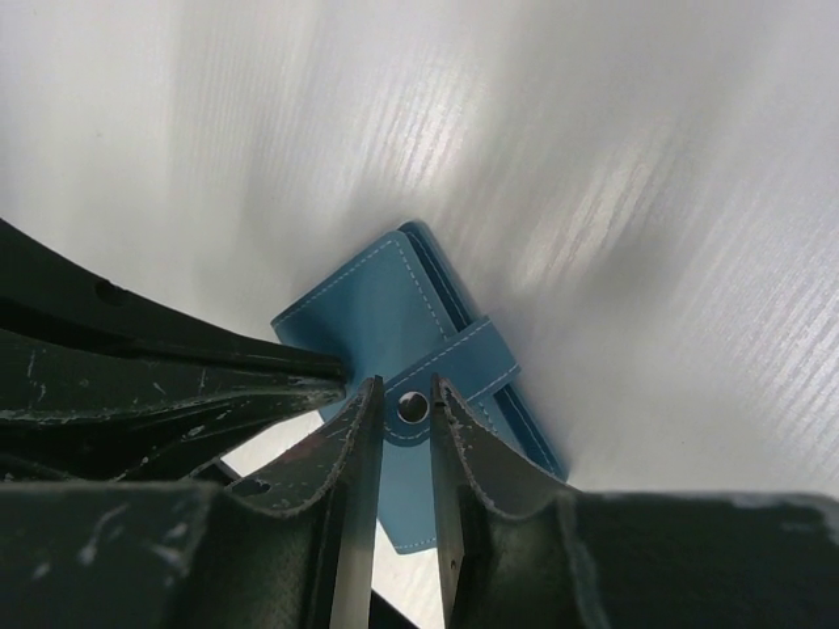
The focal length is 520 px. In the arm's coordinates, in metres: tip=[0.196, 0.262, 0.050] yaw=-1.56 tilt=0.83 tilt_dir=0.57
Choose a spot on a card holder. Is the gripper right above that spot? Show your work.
Card holder: at (391, 313)
Where the gripper would land: (427, 377)
Offset right in the picture ≈ -0.019 m
Offset up in the picture ≈ 0.016 m
Picture right, in the arm's axes = (cos(yaw), sin(yaw)) = (cos(-1.56), sin(-1.56)) = (0.011, -1.000)
Picture up, in the arm's axes = (-sin(yaw), cos(yaw)) = (1.000, 0.011)
Move = offset right * picture right + offset up * picture up = -0.019 * (0.011, -1.000) + 0.016 * (1.000, 0.011) = (0.016, 0.019) m
Goal = tip + move = (0.196, 0.262) + (0.016, 0.019) = (0.212, 0.281) m
Distance to move = sqrt(0.016^2 + 0.019^2) = 0.025 m
Lined up (within 0.02 m)? 0.025 >= 0.02, so no
